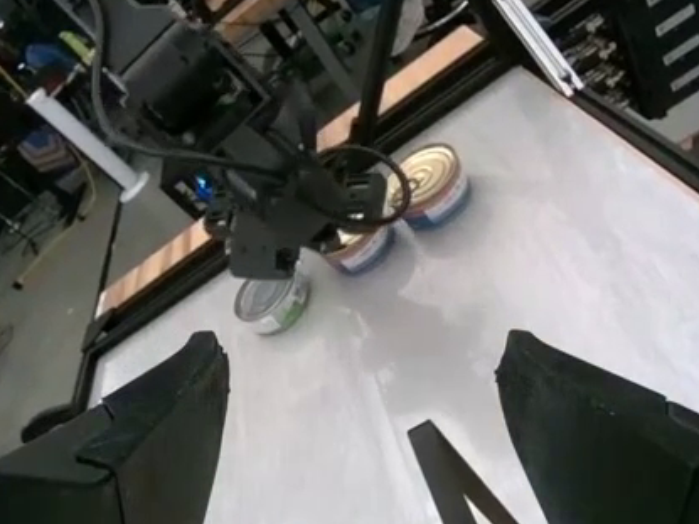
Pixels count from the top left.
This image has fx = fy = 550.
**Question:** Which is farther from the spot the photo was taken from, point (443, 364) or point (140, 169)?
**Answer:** Point (140, 169)

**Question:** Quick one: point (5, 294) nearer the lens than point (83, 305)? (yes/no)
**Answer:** No

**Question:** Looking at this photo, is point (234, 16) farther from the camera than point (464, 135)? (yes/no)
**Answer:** Yes

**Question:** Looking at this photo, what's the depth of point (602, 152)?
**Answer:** 1.7 ft

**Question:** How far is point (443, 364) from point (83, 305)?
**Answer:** 10.5 ft

